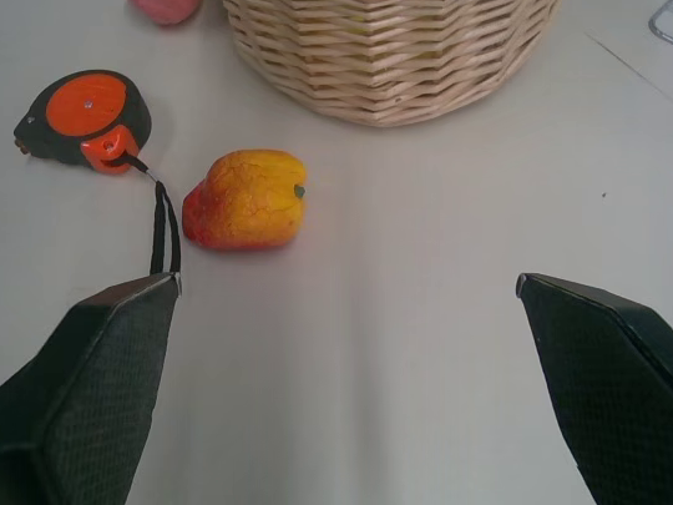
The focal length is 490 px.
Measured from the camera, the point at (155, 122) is 12.0 inches away.
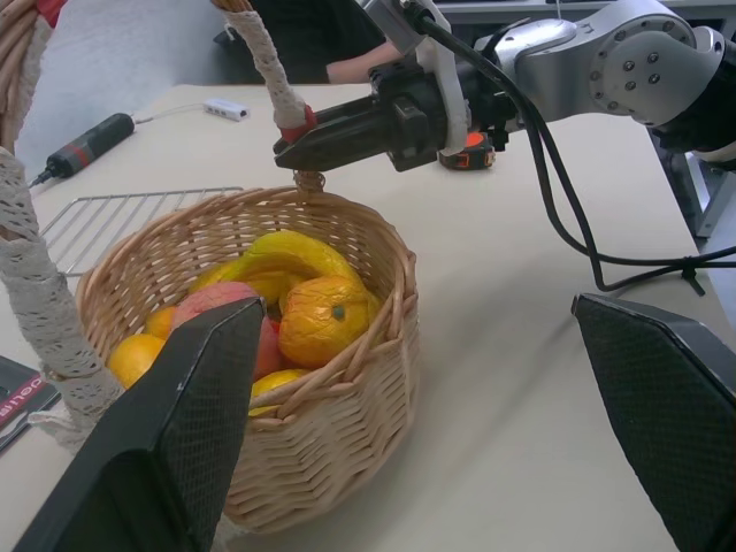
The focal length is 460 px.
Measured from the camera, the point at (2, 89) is 5.2 inches away.
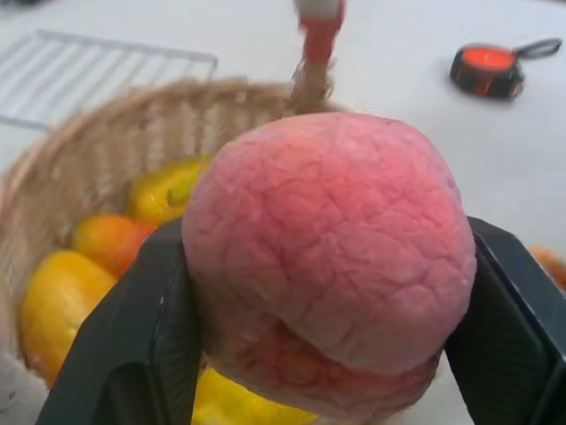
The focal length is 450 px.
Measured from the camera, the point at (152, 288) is 2.7 inches away.
